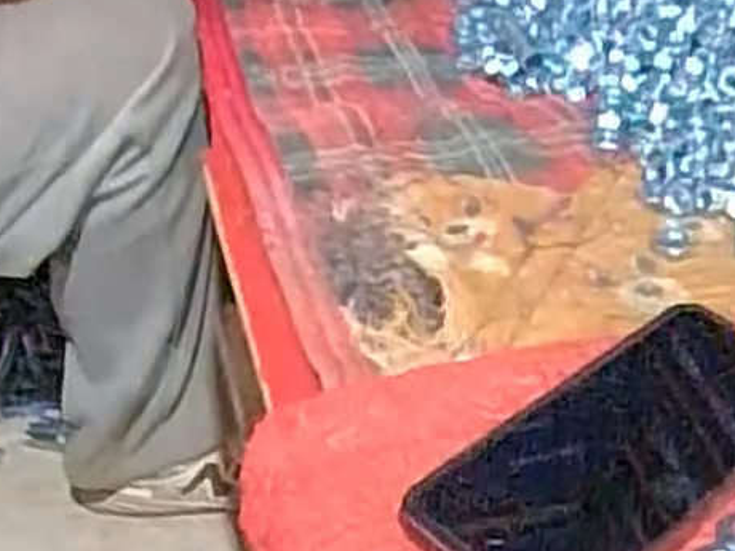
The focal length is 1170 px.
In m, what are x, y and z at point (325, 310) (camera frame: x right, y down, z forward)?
(-0.018, 0.016, 0.512)

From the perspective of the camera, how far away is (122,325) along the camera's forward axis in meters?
0.879

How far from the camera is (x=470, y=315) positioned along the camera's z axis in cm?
50.0

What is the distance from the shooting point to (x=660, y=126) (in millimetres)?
600

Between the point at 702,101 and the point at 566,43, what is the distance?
0.349 ft

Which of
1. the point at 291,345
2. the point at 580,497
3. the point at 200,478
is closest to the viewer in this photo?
the point at 580,497

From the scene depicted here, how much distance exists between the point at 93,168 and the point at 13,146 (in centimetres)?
5.0

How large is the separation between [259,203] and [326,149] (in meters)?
0.050

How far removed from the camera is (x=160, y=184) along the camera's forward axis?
79.2 cm

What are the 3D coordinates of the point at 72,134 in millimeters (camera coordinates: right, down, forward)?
(-171, -80, 714)

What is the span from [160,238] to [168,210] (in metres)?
0.028

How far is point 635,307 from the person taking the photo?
0.505 meters

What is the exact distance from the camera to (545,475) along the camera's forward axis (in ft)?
1.341

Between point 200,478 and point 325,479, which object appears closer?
point 325,479

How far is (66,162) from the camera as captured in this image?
28.45 inches

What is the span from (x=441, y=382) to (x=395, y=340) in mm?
34

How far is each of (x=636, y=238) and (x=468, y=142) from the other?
0.367 feet

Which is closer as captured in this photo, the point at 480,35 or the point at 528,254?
the point at 528,254

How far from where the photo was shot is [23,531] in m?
1.036

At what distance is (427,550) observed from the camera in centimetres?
39.6

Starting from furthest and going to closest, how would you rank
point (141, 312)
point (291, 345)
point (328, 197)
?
1. point (141, 312)
2. point (328, 197)
3. point (291, 345)

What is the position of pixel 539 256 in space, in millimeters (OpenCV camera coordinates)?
(79, -8, 536)
